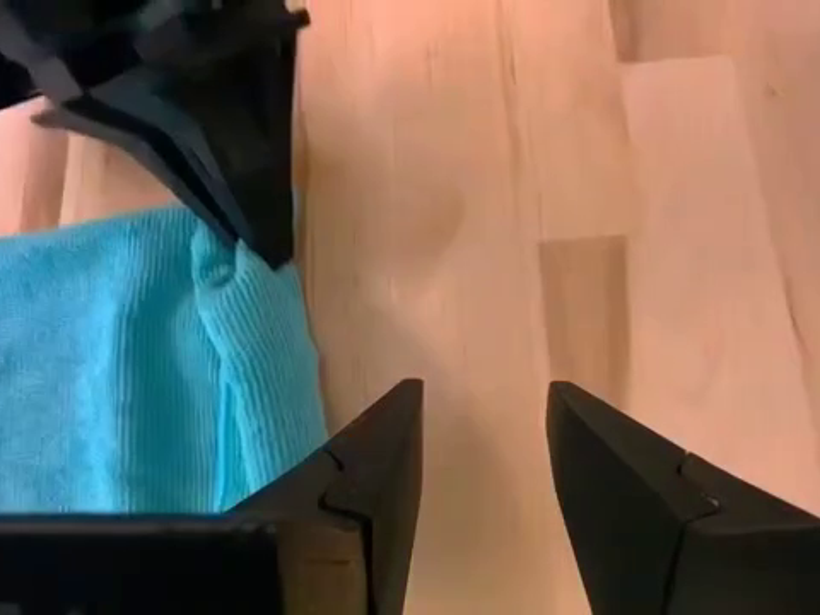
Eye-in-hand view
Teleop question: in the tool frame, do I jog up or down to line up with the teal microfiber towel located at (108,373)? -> You'd move down.
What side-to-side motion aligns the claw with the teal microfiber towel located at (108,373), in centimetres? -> 11.6 cm left.
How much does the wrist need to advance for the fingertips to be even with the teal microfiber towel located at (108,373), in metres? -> Close to 0.058 m.
